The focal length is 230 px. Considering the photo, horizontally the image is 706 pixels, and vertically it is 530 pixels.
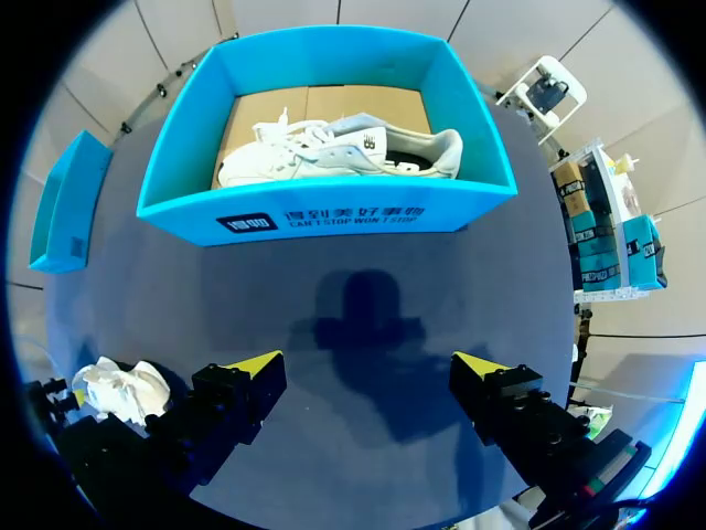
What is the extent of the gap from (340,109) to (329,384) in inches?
16.36

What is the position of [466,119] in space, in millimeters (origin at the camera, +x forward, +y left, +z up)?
(235, -125, 196)

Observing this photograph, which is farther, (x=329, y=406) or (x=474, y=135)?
(x=329, y=406)

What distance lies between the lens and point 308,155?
0.638 ft

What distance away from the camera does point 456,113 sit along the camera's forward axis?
0.824 ft

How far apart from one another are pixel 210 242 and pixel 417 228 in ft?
0.892

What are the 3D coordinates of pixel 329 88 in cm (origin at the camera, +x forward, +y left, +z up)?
(31.7, 7.1, 32.6)

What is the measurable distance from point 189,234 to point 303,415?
0.890 feet

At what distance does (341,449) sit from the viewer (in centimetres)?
26.2

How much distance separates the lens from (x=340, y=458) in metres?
0.259

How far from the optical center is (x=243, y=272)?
27.5cm

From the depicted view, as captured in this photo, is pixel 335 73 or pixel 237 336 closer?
pixel 237 336

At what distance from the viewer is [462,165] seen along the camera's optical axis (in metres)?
0.264

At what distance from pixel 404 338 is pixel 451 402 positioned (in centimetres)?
13.3

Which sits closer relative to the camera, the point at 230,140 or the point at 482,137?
the point at 482,137

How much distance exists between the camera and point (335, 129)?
21.0 centimetres

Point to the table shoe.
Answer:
[121,389]

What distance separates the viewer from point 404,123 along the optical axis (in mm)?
329
